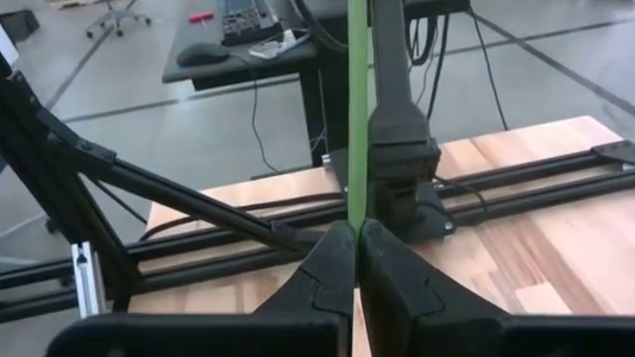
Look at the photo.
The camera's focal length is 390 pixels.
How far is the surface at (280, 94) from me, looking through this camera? 264.6 cm
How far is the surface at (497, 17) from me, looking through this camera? 326.0 cm
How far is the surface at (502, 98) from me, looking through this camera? 230.7 cm
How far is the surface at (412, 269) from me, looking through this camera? 7.5 cm
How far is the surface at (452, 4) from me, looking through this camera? 89.9 cm
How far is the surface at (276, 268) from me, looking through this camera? 49.9 cm
